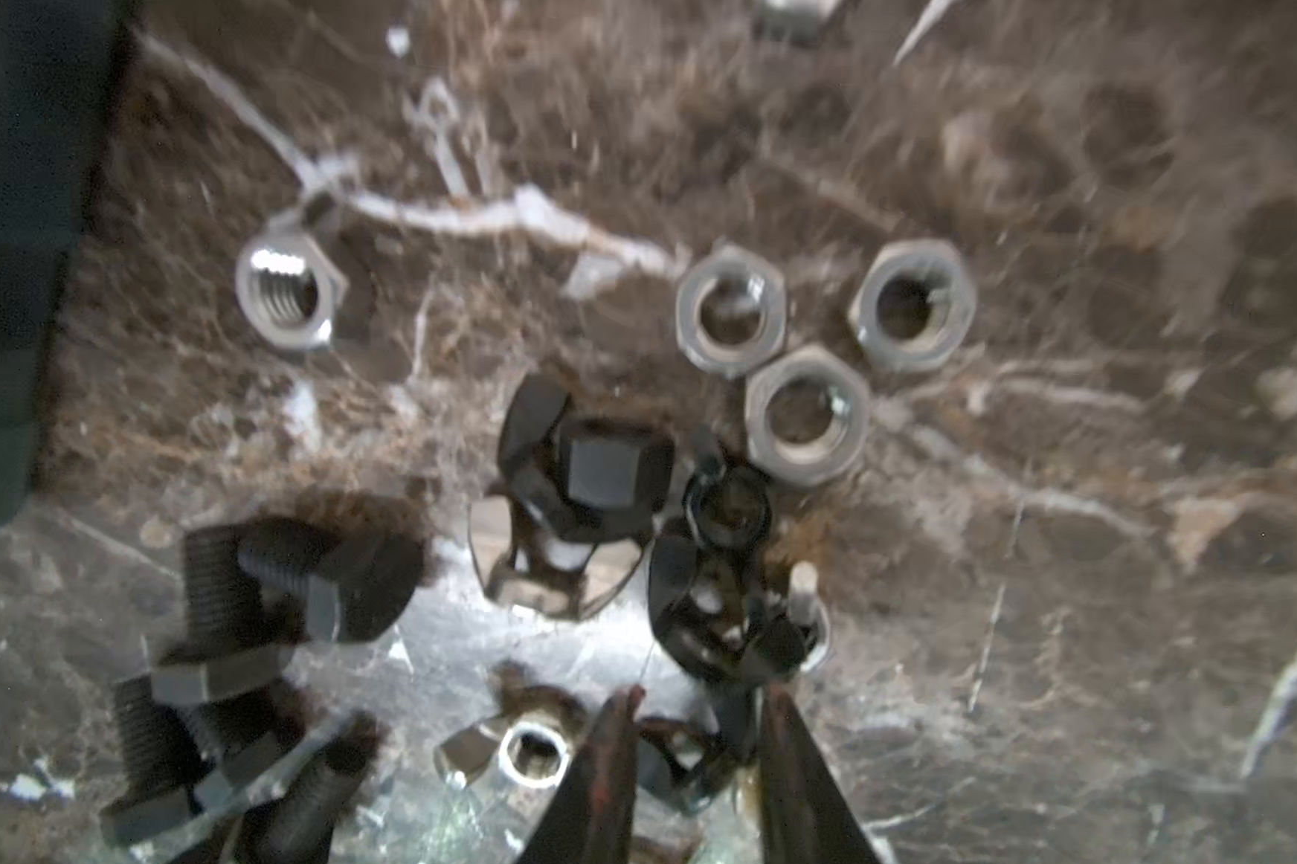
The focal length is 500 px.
**If someone pokes the left side of the silver nut at (918, 270) from the camera's perspective, does it slide closer or farther with respect to the black nut at (616, 459)?**
Farther

**If you counted objects on each side of the photo's vertical midline, which side's count, right or left, would leave out the silver nut at (918, 270)?**
Left

